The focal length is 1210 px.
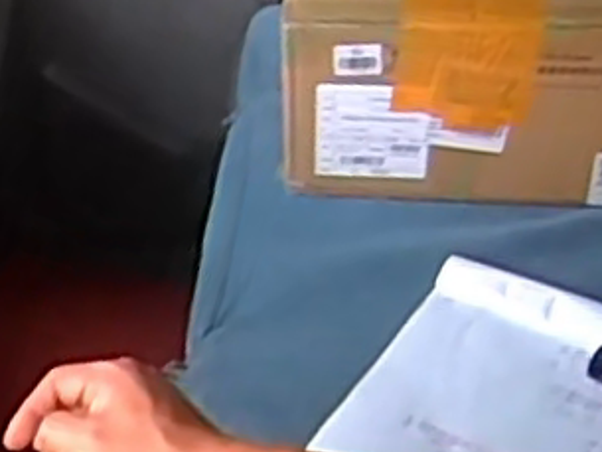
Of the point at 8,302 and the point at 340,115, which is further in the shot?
the point at 8,302

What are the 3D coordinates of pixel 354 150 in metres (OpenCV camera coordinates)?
(0.047, -0.067, 1.081)

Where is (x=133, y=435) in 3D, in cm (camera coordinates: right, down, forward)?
(-9.2, 11.4, 66.9)

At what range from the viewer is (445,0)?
103.4 centimetres

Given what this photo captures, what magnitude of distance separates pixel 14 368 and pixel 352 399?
0.91 meters

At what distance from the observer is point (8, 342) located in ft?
5.54

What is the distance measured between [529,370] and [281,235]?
0.25 meters

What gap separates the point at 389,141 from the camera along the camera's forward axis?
107.4cm

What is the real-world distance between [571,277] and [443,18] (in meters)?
0.24

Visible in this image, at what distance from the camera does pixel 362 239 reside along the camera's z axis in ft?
3.52

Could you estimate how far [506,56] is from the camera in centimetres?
101.3

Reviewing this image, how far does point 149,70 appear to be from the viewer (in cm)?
149.9

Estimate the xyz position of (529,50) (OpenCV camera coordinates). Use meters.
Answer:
(0.189, -0.145, 1.008)

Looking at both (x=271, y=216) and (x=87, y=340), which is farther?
(x=87, y=340)

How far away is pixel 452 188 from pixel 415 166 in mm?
43

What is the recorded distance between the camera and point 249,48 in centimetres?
131.0

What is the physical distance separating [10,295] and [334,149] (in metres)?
0.74

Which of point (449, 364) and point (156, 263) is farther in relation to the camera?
point (156, 263)

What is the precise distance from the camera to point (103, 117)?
5.025ft

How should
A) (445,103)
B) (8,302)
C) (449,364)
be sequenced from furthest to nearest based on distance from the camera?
(8,302) > (445,103) > (449,364)

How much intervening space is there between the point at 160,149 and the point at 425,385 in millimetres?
761

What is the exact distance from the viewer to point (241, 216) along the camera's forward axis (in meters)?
1.11

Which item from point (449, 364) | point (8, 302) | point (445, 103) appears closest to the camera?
point (449, 364)
